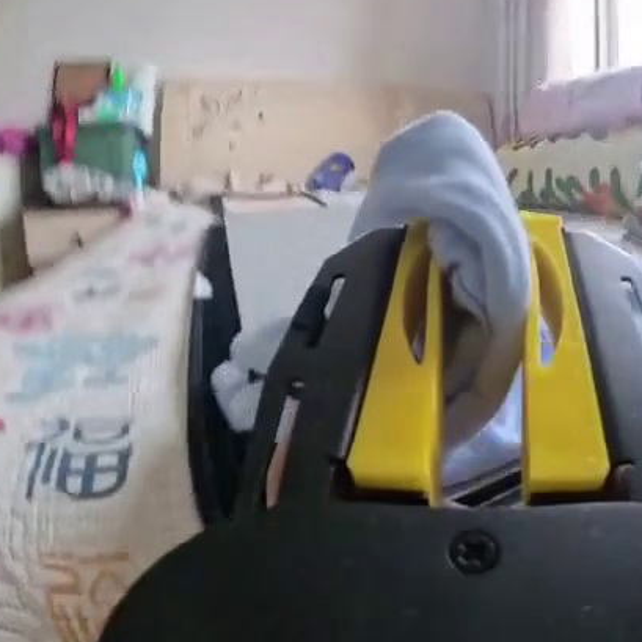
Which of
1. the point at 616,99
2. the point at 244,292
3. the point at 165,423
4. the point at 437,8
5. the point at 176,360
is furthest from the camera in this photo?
the point at 437,8

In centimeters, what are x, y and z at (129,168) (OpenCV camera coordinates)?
(-92.1, -62.7, 195.3)

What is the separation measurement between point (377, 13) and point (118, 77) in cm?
148.9

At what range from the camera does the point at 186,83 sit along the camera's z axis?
2167mm

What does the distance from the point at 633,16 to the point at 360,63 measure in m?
1.560

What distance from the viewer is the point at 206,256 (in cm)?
82.0

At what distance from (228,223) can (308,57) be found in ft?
4.945

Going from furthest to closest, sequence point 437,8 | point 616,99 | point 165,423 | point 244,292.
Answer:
point 437,8 > point 616,99 > point 244,292 > point 165,423

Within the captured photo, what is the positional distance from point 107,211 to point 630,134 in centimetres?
197.5

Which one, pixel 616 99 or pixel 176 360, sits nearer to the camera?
pixel 176 360

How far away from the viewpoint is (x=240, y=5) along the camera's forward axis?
2.085m

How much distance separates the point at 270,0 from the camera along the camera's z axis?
82.20 inches

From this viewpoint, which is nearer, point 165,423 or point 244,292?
point 165,423

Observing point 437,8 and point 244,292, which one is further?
point 437,8

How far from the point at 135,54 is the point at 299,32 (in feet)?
3.031

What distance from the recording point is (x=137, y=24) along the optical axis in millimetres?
2052

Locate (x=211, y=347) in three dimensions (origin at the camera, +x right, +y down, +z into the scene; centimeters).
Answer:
(-10.5, 2.7, 43.6)

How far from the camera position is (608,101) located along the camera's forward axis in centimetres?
105.2

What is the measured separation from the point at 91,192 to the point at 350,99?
1434 millimetres

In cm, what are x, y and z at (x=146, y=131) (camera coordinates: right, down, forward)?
(-95.3, -88.8, 214.2)

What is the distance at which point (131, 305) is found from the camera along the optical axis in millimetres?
589

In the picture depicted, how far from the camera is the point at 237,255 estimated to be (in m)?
0.798

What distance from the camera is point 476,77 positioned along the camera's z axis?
2.343m
